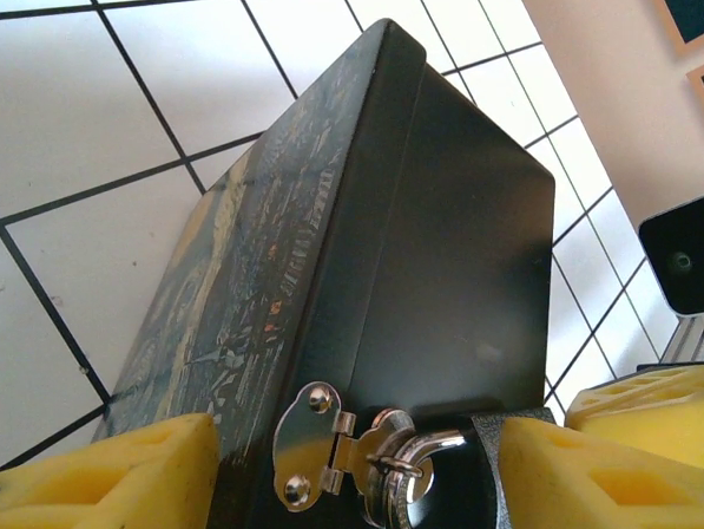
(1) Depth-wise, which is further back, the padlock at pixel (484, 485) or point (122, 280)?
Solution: Point (122, 280)
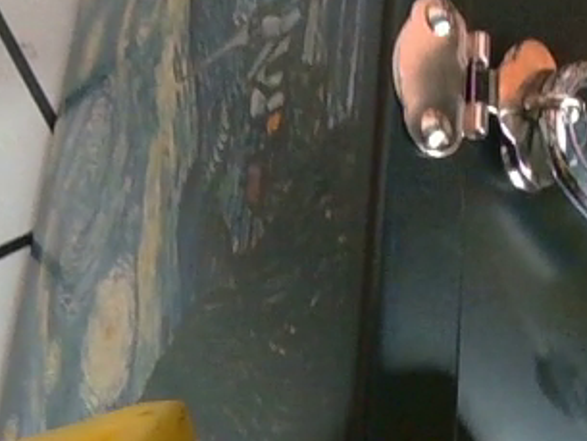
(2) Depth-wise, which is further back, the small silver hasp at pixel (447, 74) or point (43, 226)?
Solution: Point (43, 226)
